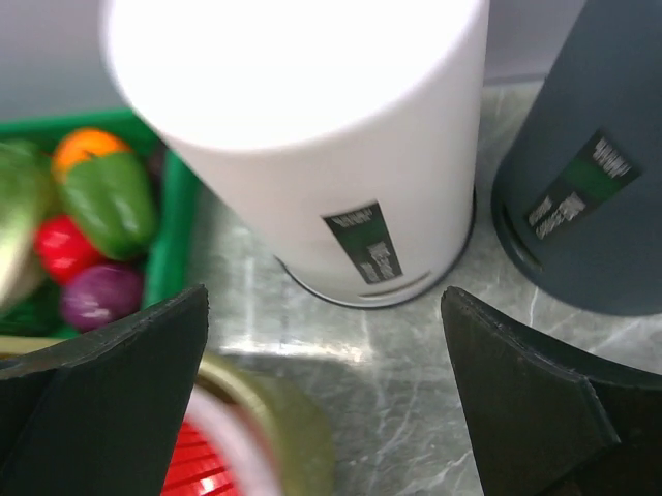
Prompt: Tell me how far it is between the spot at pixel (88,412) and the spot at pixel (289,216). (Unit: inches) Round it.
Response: 5 in

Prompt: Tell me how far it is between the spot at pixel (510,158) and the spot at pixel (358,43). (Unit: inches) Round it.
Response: 8 in

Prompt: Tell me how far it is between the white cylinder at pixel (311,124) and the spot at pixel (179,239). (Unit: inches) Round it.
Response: 11 in

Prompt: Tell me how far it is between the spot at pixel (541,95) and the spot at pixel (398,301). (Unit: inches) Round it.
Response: 7 in

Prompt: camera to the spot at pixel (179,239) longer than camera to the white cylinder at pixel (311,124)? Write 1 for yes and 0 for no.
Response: 1

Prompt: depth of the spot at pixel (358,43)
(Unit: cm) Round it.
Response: 14 cm

